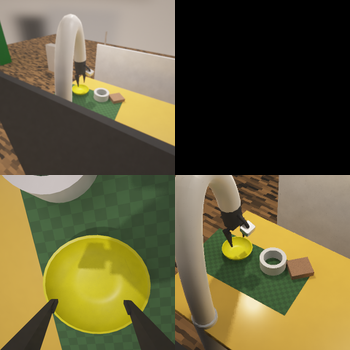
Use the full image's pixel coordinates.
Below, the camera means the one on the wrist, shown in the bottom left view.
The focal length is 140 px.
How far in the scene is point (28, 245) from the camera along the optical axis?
189 millimetres

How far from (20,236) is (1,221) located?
0.032 m

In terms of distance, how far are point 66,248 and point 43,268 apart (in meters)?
0.059

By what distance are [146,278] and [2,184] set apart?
21.1 centimetres

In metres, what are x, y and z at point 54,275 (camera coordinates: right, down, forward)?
(-0.043, 0.017, 0.178)

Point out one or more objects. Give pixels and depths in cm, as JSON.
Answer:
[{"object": "bowl", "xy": [95, 283], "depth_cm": 19.1}]

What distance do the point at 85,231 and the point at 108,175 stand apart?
0.069 m

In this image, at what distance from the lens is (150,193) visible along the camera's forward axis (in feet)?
0.525

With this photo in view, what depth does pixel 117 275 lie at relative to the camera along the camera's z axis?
0.185 metres

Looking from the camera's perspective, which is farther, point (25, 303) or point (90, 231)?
point (25, 303)

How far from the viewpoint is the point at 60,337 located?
0.740 feet

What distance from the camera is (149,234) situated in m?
0.172

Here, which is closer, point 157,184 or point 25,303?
point 157,184

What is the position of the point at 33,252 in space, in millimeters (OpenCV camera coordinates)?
(-77, -15, 191)

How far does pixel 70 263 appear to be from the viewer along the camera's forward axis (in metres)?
0.183

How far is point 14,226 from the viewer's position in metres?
0.184

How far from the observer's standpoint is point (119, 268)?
18.0 cm
